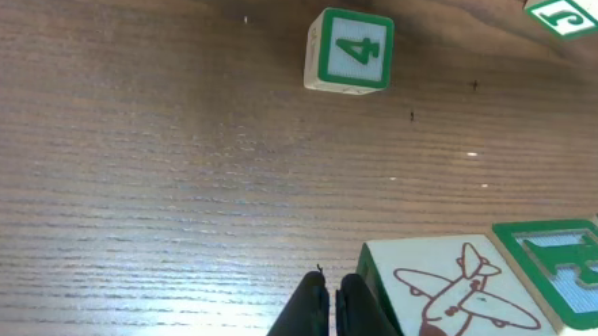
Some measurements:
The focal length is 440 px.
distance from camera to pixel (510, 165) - 9 inches.
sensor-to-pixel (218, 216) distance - 8 inches.
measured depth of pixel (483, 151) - 9 inches.
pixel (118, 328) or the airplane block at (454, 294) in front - The airplane block at (454, 294).
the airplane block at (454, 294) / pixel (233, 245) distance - 5 inches.
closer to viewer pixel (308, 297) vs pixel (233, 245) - Pixel (308, 297).
